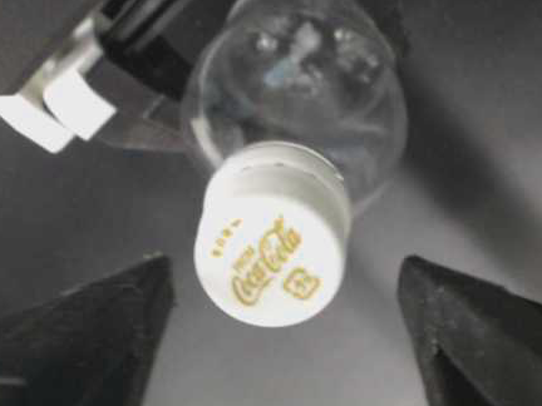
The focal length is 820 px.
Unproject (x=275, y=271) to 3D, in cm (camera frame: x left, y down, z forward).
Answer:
(-0.1, 1.4, 16.8)

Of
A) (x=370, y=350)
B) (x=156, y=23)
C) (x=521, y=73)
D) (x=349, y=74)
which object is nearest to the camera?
(x=349, y=74)

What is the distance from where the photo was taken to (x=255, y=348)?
1.331 ft

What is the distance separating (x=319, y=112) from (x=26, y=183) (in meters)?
0.198

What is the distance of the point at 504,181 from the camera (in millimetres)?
354

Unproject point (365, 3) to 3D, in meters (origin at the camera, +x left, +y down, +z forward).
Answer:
(-0.031, -0.065, 0.271)

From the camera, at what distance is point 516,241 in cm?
36.6

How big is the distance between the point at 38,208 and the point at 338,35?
0.672 feet

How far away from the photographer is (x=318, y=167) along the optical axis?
0.585 feet

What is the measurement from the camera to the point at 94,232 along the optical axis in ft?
1.268

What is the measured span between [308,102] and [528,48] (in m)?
0.141

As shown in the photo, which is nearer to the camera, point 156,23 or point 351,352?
point 156,23

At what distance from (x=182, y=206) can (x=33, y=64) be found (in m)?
0.190

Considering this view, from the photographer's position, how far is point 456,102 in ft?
1.120

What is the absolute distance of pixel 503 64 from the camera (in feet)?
1.091

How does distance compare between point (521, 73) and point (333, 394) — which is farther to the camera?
point (333, 394)

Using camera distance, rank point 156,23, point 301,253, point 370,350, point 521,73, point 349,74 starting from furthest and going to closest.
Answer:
1. point 370,350
2. point 521,73
3. point 156,23
4. point 349,74
5. point 301,253

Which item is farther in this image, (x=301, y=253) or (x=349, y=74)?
(x=349, y=74)

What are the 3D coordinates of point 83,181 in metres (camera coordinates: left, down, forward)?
(0.086, -0.010, 0.375)

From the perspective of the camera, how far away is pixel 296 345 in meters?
0.402

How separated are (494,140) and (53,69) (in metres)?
0.183

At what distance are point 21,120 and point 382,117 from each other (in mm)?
127

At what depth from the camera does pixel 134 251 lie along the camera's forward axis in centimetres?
38.8
